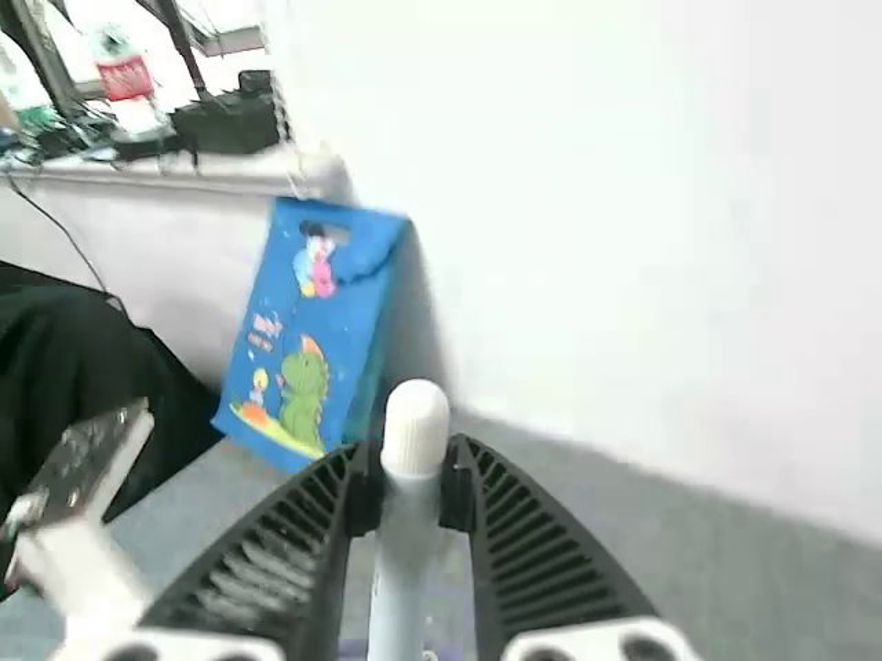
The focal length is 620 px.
**Looking at this picture, how long is the blue cartoon gift bag at 301,382? Use centimeters.**
Around 26.9 centimeters long.

**If I'm looking through this camera, how far away is the blue cartoon gift bag at 301,382? Use centimeters.**
63.0 centimeters.

